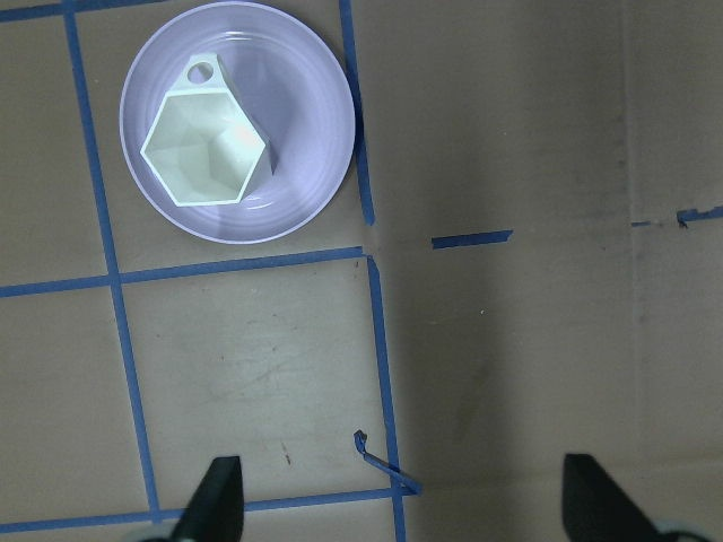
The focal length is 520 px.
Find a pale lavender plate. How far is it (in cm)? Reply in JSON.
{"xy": [289, 79], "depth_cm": 45.2}
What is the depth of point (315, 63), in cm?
44.4
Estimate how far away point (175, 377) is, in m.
0.496
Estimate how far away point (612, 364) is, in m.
0.493
